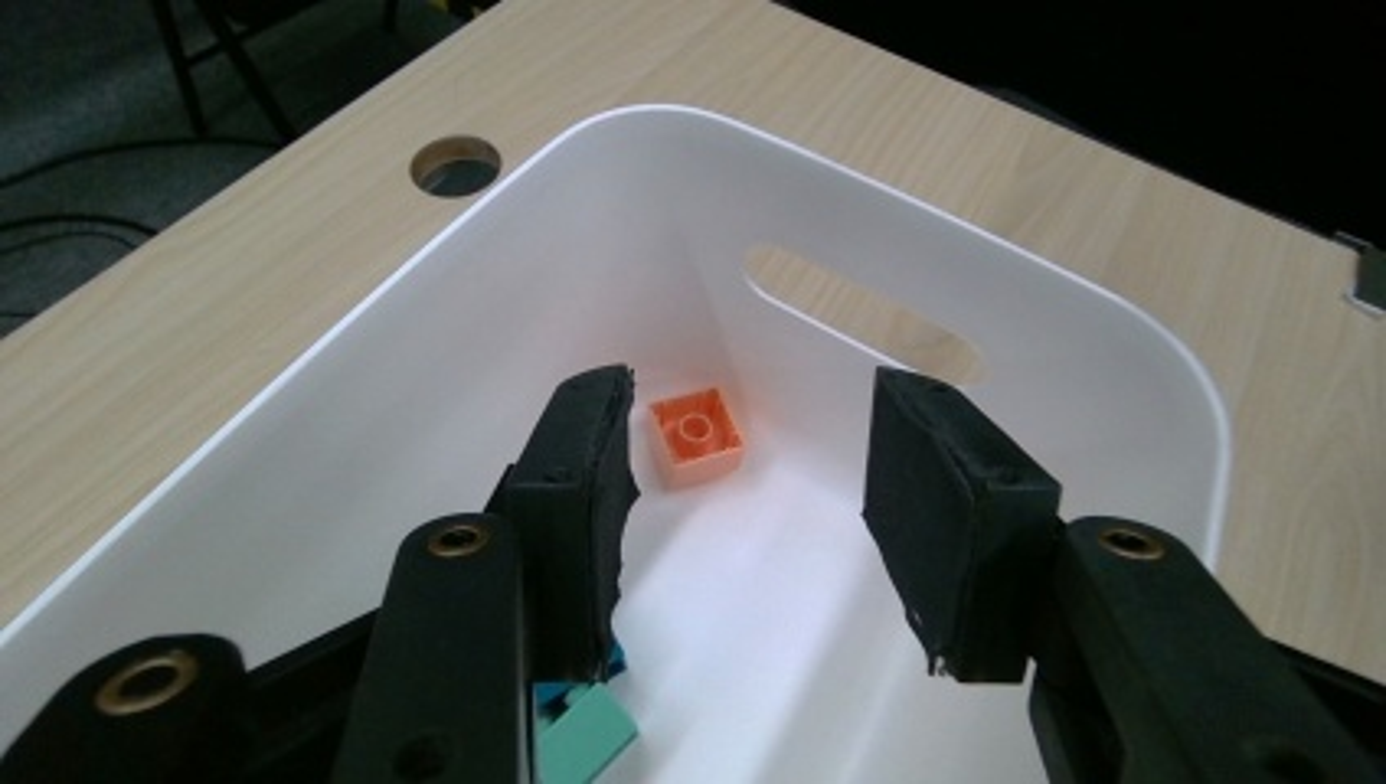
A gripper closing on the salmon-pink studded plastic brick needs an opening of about 3.3 cm.
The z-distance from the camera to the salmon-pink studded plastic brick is 29.1 cm.
